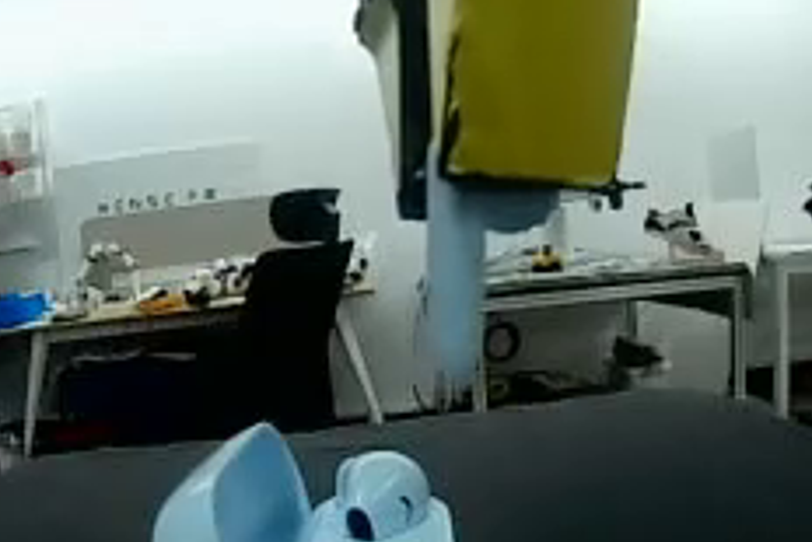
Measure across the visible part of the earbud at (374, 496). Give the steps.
Physical span ~ 1.4 cm
Opposite edges: (342, 507), (425, 479)
Apparent span = sqrt((425 - 342)**2 + (507 - 479)**2) = 88 px
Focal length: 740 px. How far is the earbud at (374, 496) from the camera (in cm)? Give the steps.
Distance from the camera = focal length * physical span / apparent span = 740 * 1.4 / 88 = 11.8 cm
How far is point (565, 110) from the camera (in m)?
0.075
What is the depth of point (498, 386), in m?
2.811
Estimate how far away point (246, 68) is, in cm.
294.4
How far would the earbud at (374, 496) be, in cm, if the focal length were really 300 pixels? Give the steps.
Distance from the camera = focal length * physical span / apparent span = 300 * 1.4 / 88 = 4.8 cm
